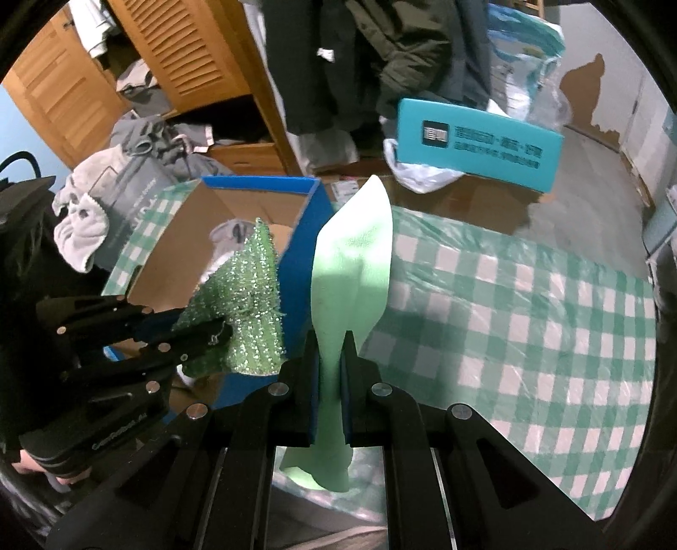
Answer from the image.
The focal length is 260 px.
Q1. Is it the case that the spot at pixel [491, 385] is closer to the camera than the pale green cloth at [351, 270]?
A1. no

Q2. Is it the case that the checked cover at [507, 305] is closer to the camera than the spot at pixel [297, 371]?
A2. no

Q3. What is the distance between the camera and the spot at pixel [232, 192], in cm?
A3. 37.3 centimetres

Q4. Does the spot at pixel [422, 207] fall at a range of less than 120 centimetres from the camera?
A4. yes

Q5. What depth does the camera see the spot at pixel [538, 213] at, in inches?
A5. 27.2 inches

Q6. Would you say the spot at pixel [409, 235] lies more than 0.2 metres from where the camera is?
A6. yes

